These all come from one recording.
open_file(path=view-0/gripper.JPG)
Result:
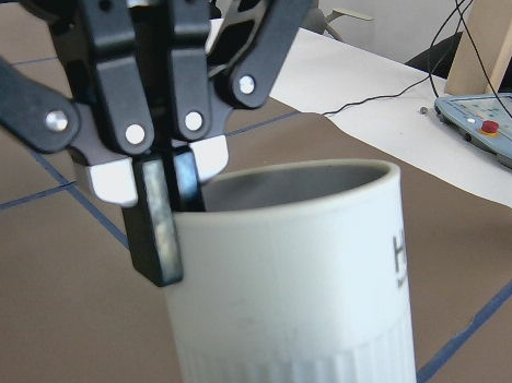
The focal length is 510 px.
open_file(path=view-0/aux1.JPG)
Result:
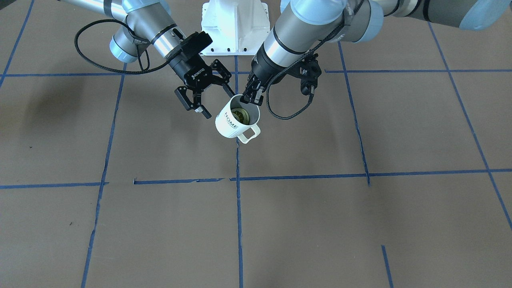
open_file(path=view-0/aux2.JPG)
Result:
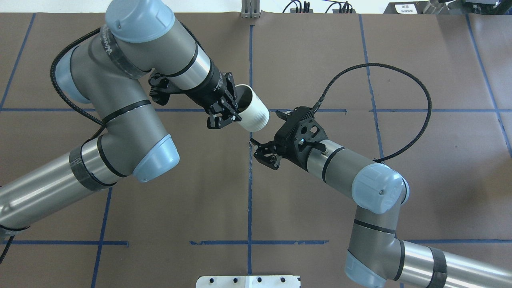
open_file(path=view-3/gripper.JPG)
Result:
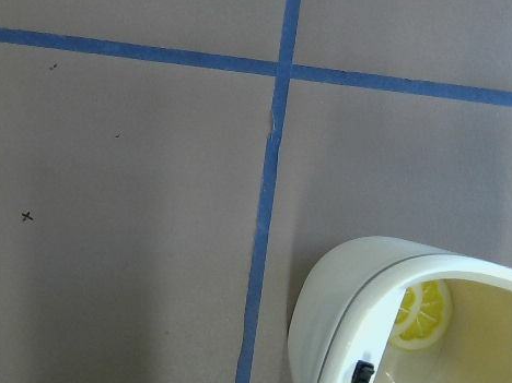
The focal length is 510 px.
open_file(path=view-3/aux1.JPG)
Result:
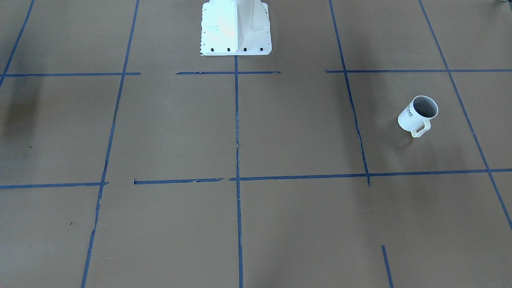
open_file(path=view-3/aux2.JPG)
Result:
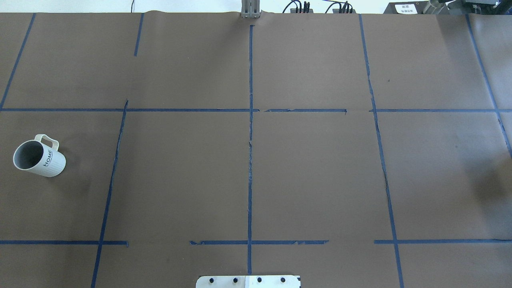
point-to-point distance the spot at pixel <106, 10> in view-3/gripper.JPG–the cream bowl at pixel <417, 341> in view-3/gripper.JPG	324 mm
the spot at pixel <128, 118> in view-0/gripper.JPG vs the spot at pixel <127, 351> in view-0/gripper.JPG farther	the spot at pixel <127, 351> in view-0/gripper.JPG
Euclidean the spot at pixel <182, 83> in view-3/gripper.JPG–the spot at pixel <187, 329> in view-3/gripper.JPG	176 mm
